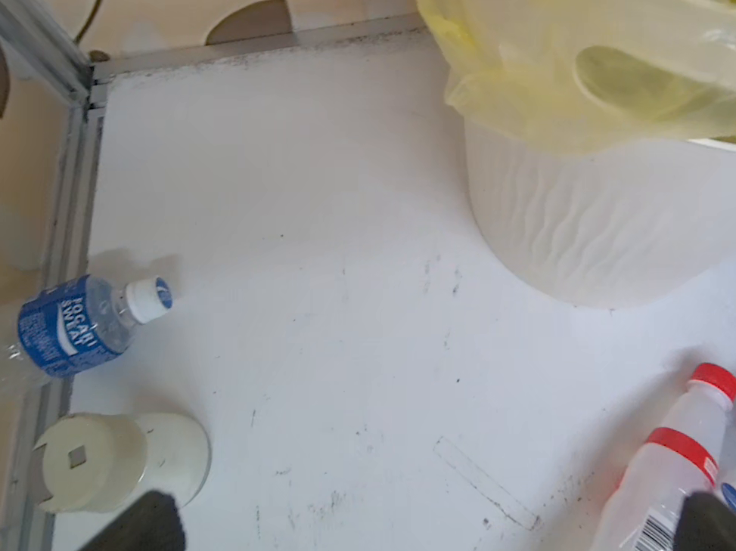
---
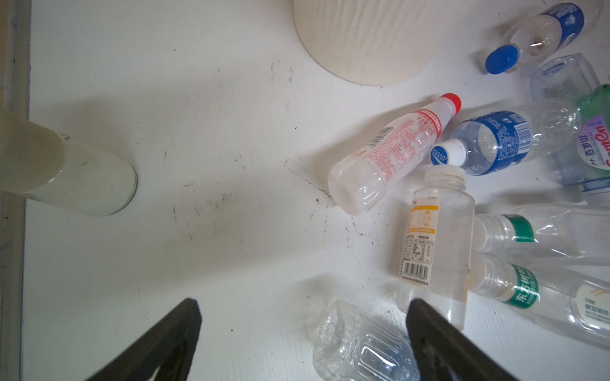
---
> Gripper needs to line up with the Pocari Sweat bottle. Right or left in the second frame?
right
